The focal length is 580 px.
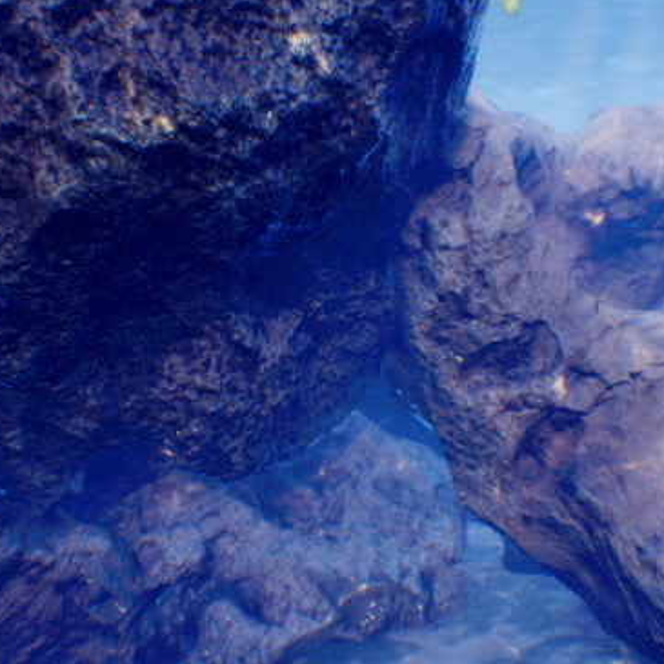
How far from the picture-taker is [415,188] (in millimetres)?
5450

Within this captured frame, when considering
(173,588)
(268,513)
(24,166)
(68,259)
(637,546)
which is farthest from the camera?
(268,513)

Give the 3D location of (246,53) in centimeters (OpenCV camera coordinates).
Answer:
(-51, -164, 335)

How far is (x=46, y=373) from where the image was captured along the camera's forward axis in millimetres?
3956

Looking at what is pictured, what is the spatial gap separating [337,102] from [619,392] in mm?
3569

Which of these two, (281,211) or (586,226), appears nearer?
(281,211)

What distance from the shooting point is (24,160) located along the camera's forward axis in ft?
10.1

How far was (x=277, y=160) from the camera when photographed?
147 inches

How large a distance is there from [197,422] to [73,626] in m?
2.27

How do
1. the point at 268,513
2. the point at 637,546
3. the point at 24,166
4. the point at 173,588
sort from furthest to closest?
the point at 268,513 → the point at 173,588 → the point at 637,546 → the point at 24,166

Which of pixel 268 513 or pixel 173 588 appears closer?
pixel 173 588

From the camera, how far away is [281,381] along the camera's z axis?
17.6ft

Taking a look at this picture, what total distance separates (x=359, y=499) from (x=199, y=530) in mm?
2103

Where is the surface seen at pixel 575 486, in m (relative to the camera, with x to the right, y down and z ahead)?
(2.12, 1.35, 5.34)

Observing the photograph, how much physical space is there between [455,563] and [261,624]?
2.36 m

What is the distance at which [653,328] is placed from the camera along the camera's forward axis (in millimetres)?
5599

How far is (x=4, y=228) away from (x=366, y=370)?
4406 mm

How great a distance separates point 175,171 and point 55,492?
3.18 metres

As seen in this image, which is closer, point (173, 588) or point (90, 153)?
point (90, 153)

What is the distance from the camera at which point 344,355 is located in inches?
240

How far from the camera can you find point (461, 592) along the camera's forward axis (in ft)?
22.1

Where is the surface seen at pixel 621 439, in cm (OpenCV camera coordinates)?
(251, 93, 533)

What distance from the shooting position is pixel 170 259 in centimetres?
399
